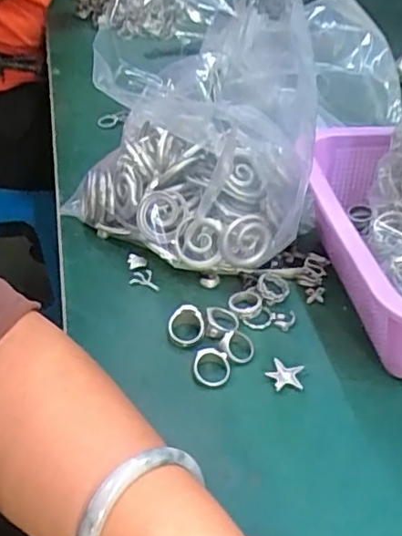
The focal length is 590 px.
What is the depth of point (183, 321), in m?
0.383
